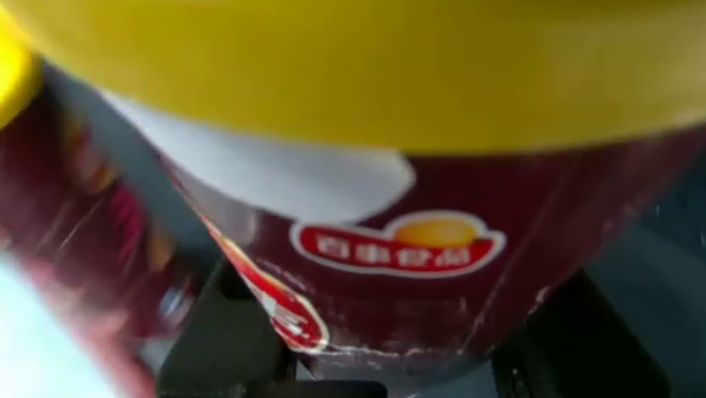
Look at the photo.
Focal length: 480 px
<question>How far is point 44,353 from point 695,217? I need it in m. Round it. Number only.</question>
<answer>0.43</answer>
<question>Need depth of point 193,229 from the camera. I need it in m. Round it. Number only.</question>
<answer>0.34</answer>
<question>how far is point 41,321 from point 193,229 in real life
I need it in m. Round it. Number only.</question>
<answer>0.12</answer>
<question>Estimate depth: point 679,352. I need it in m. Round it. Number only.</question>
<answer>0.30</answer>
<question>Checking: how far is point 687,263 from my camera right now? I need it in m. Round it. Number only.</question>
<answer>0.33</answer>
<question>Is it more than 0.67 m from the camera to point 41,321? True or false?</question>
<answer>False</answer>
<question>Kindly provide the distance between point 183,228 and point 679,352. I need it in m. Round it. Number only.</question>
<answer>0.33</answer>
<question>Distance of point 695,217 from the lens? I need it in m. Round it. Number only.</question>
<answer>0.32</answer>
